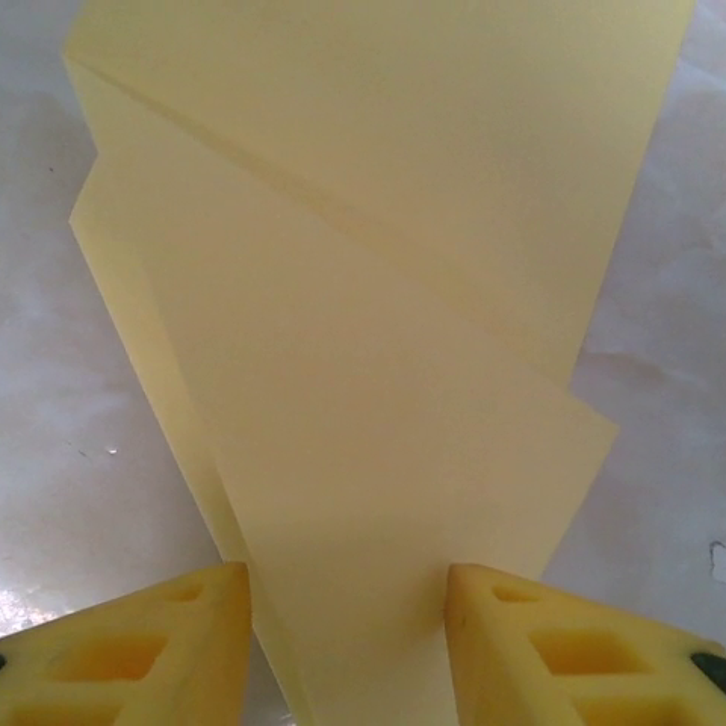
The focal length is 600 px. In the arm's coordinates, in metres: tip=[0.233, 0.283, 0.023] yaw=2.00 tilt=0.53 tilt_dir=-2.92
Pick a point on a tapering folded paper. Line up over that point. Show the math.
Tapering folded paper: pixel (362, 303)
Spot straight below the gripper: (342, 573)
Offset right in the image ≈ 0.004 m
Offset up in the image ≈ 0.049 m
Image right, in the arm's axes = (cos(yaw), sin(yaw)) = (cos(2.00), sin(2.00)) = (-0.416, 0.909)
Image up, in the arm's axes = (-sin(yaw), cos(yaw)) = (-0.909, -0.416)
Move = offset right × image right + offset up × image up = 0.004 × (-0.416, 0.909) + 0.049 × (-0.909, -0.416) = (-0.046, -0.017) m
New position = tip + move = (0.233, 0.283) + (-0.046, -0.017) = (0.187, 0.266) m
Distance to move = √((-0.046)² + (-0.017)²) = 0.049 m
Lined up to begin with (within 0.02 m)? 0.049 ≥ 0.02, so no
